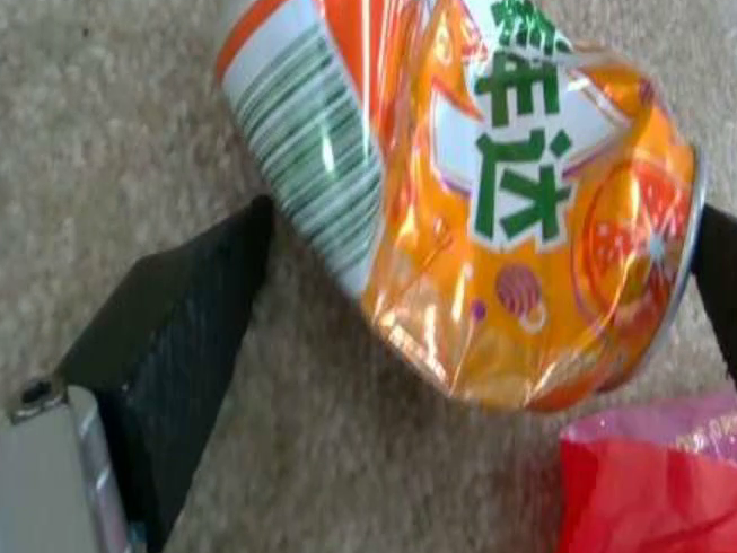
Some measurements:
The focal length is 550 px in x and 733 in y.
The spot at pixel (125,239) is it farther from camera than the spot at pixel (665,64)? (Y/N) N
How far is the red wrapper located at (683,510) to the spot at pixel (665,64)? 162 millimetres
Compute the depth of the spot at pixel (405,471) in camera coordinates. 123 millimetres
